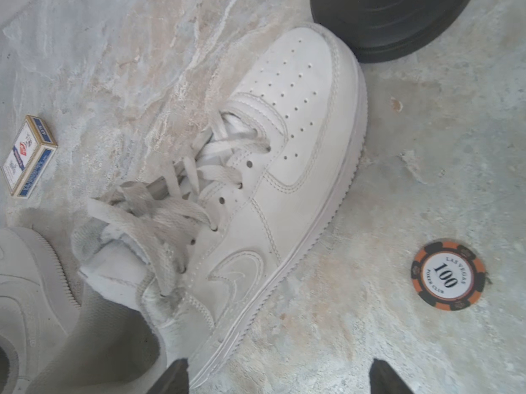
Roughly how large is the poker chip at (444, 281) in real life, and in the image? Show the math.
Real span ≈ 4.0 cm
Edges: (435, 307), (460, 243)
Span in pixels = √((460 - 435)² + (307 - 243)²) = 69 px
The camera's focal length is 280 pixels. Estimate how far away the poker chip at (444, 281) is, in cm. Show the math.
Depth = focal length × real span / span in pixels = 280 × 4.0 / 69 = 16.2 cm
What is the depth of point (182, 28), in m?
0.29
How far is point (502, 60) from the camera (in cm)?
17.6
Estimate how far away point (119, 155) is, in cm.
32.3
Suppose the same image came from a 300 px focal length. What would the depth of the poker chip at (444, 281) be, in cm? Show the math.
Depth = focal length × real span / span in pixels = 300 × 4.0 / 69 = 17.4 cm
